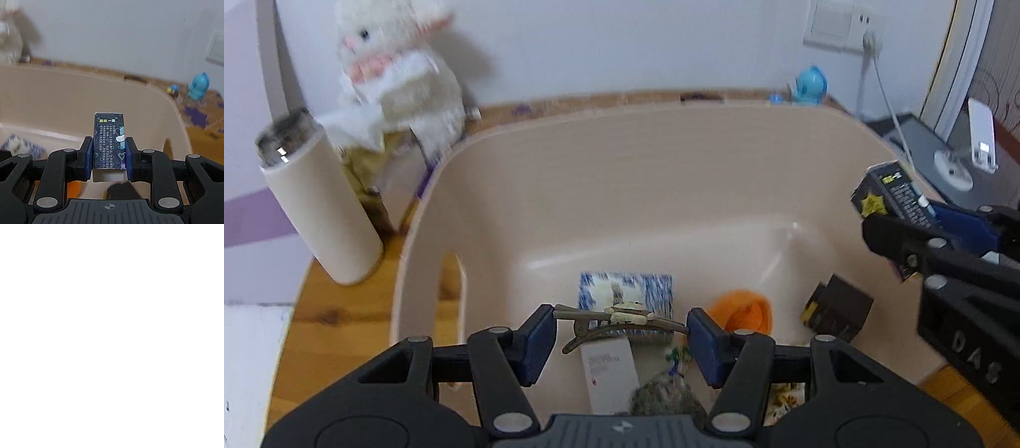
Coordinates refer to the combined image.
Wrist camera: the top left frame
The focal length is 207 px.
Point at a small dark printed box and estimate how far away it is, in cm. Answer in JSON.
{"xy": [109, 141], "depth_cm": 12.7}
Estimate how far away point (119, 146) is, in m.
0.125
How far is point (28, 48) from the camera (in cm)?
57.0
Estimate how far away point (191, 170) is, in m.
0.080
